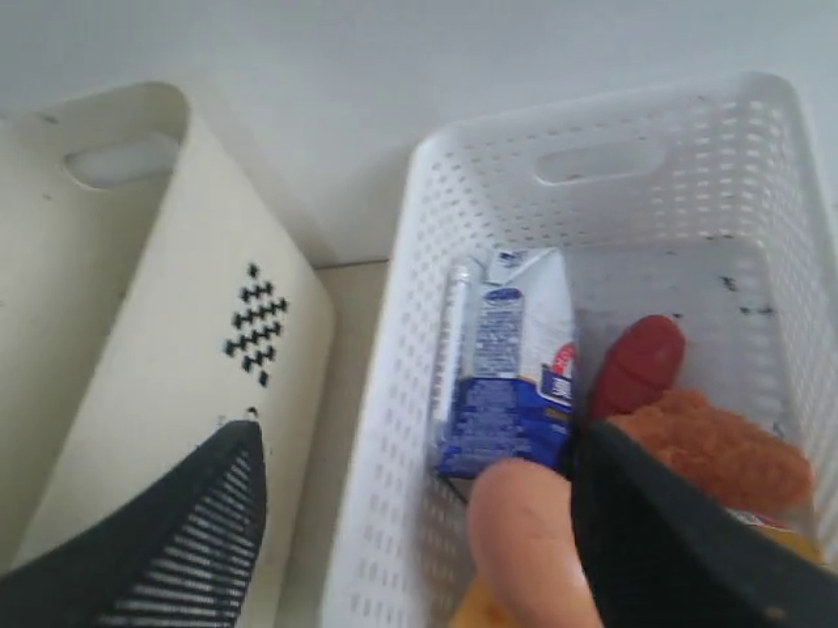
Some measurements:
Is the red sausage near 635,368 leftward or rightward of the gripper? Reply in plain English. In this image, the red sausage near 635,368 sits on the gripper's right.
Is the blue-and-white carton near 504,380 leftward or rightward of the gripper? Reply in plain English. In this image, the blue-and-white carton near 504,380 sits on the gripper's right.
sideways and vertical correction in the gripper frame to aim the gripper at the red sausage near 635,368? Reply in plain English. The sideways and vertical offset from the gripper's axis to the red sausage near 635,368 is 8.6 cm to the right and 4.5 cm down.
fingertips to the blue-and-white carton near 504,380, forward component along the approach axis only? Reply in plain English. Looking down the gripper's axis, the fingertips are behind the blue-and-white carton near 504,380 by 11.9 cm.
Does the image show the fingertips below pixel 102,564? No.
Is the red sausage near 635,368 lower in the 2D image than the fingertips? No.
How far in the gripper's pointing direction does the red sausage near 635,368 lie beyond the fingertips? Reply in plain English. The red sausage near 635,368 lies ahead of the gripper tips, along the gripper axis, by 12.7 cm.
